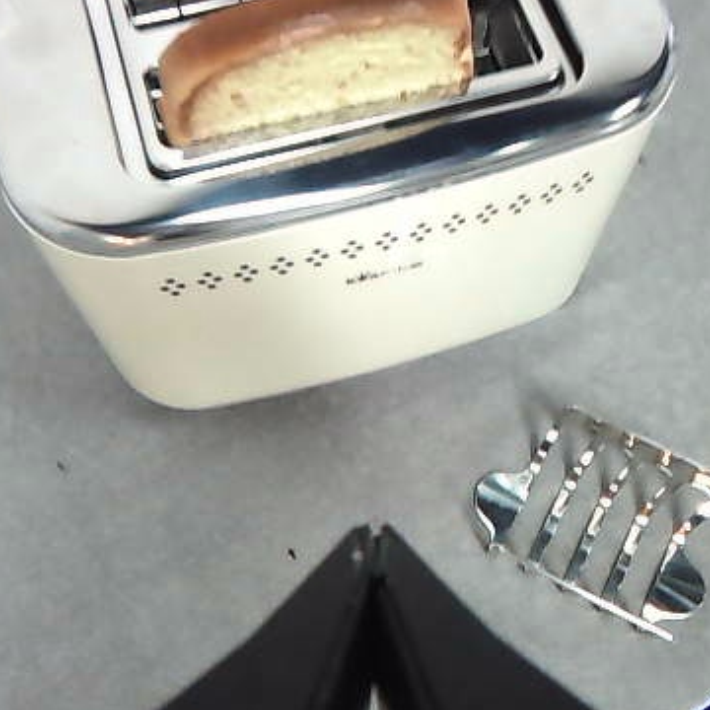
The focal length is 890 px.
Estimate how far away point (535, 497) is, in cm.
44.3
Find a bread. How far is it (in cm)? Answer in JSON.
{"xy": [354, 42], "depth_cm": 28.7}
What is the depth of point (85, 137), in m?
0.303
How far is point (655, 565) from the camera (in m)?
0.433
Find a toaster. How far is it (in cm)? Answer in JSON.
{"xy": [324, 253], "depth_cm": 32.0}
